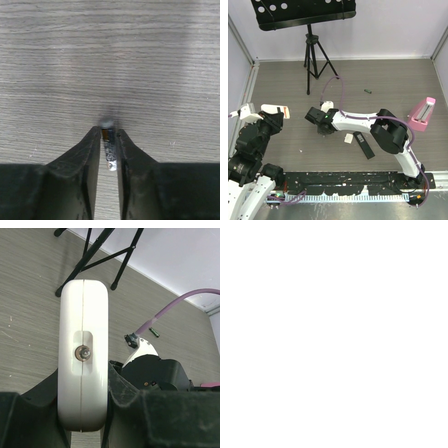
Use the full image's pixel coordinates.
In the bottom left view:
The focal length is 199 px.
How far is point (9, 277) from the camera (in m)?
0.441
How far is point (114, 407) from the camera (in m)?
0.064
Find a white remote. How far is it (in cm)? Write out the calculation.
Location: (83, 328)
Edges: (81, 430), (84, 280)
Size in the image = √((84 − 81)² + (430 − 280)²) = 150 px
True size ≈ 5.8 cm
Distance from the camera = focal length × true size / size in the image = 199 × 5.8 / 150 = 7.7 cm
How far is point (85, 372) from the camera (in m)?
0.074
